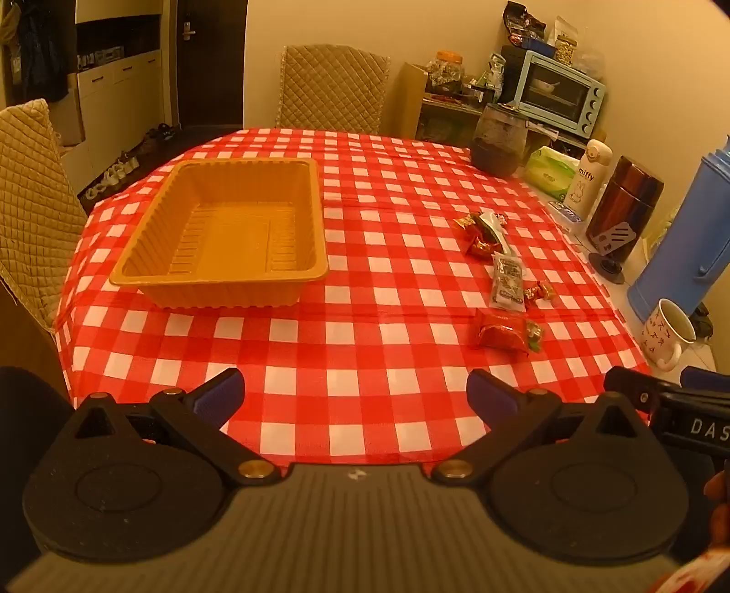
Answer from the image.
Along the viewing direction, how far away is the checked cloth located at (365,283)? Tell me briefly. Estimated at 39.9 cm.
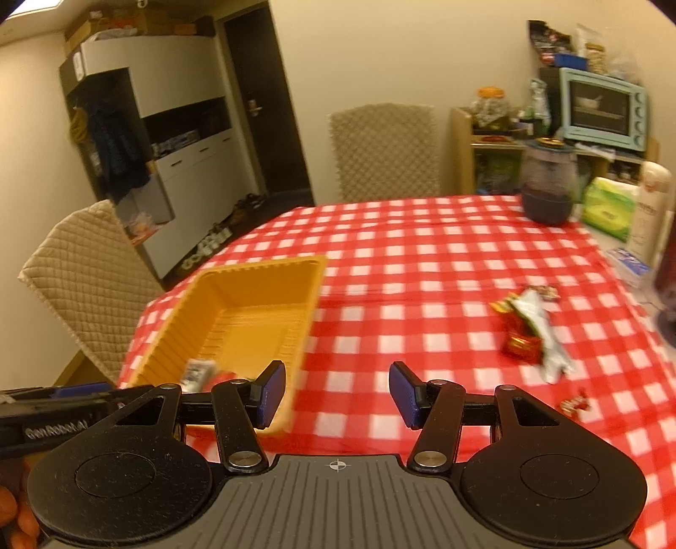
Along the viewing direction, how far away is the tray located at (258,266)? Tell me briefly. Estimated at 45.8 cm.
